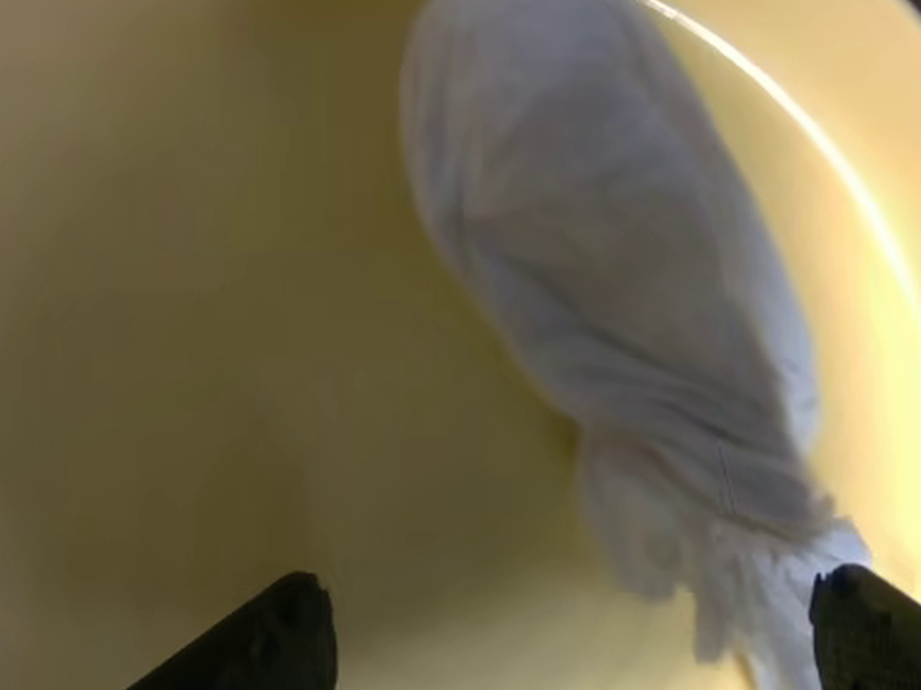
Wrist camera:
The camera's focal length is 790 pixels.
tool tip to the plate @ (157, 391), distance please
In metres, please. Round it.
0.06 metres away.
